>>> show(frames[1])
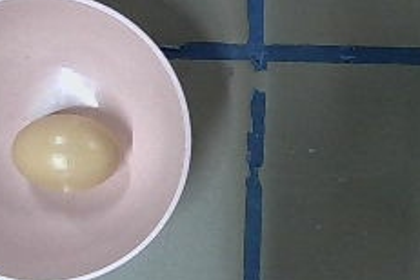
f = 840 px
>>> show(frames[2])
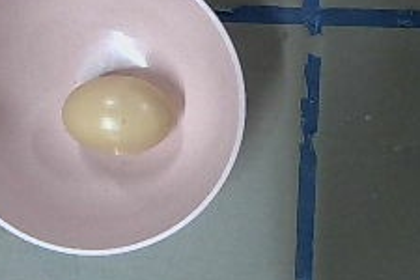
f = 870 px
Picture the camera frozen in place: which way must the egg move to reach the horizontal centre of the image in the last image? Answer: right
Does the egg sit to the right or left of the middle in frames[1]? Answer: left
